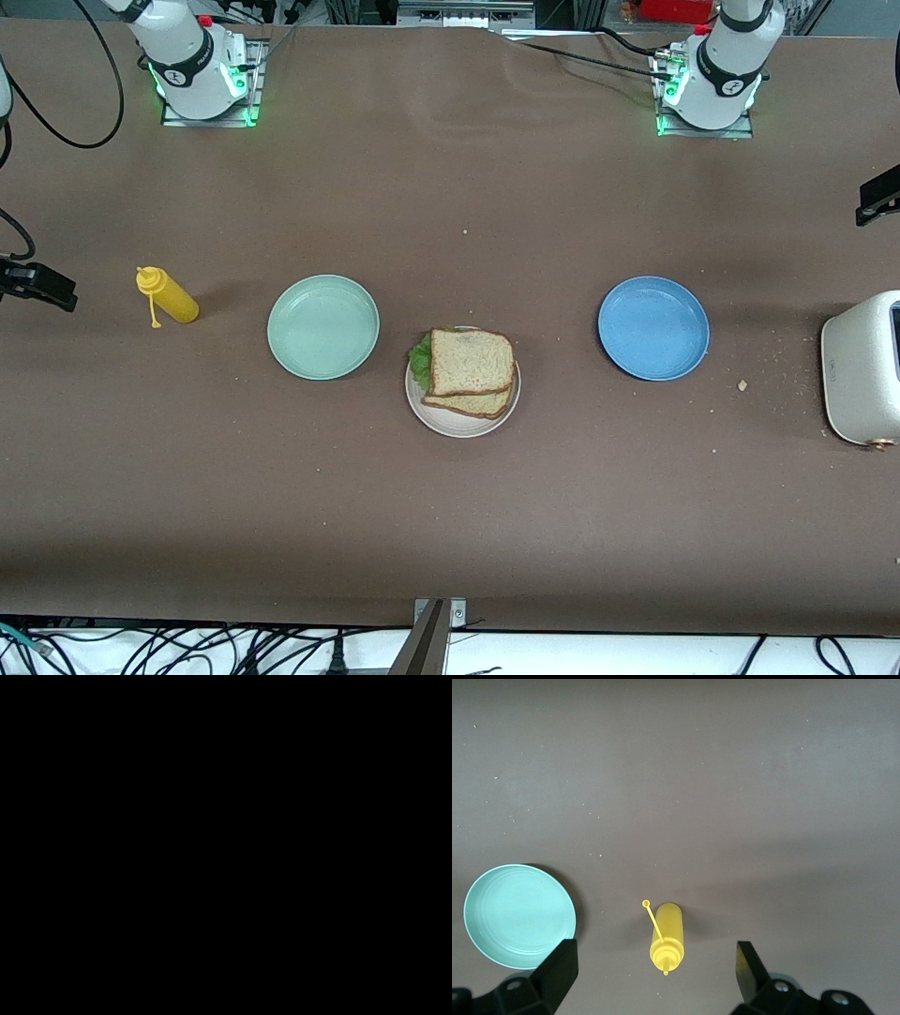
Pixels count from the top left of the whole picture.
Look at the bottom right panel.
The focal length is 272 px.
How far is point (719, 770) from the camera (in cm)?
46.8
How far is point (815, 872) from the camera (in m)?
0.496
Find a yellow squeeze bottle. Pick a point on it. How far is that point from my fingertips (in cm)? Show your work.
Where the fingertips would meet: at (659, 946), depth ≈ 16.4 cm
Yellow squeeze bottle: at (665, 936), depth ≈ 37.5 cm
Ahead = object depth - fingertip depth = 37.5 - 16.4 = 21.1 cm
Right of the fingertips ≈ -0.6 cm
Down from the fingertips ≈ 6.3 cm
Straight-line distance = √(ahead² + right² + down²) = √(21.1² + (-0.6)² + 6.3²) = 22.0 cm
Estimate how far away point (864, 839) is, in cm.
48.8
